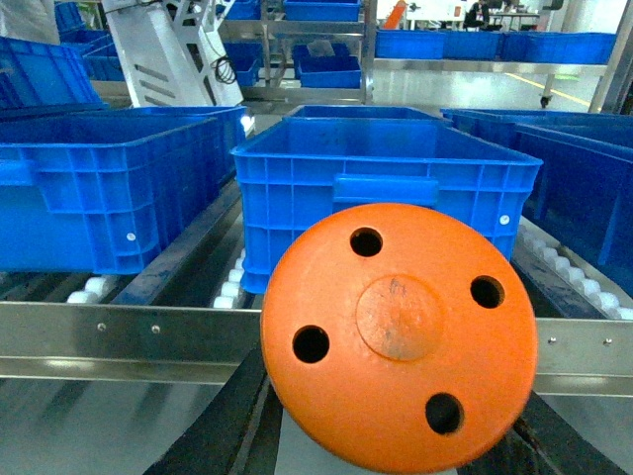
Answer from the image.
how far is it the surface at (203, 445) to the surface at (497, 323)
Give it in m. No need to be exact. Around 0.05 m, point to point.
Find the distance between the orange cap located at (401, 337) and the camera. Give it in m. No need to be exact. I'd estimate 0.06 m.
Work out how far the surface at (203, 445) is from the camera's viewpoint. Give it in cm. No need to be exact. The surface at (203, 445) sits about 6 cm away.
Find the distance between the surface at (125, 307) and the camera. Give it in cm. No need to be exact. 41 cm.
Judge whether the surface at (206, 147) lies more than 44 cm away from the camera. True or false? True.
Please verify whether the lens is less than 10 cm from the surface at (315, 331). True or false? True.
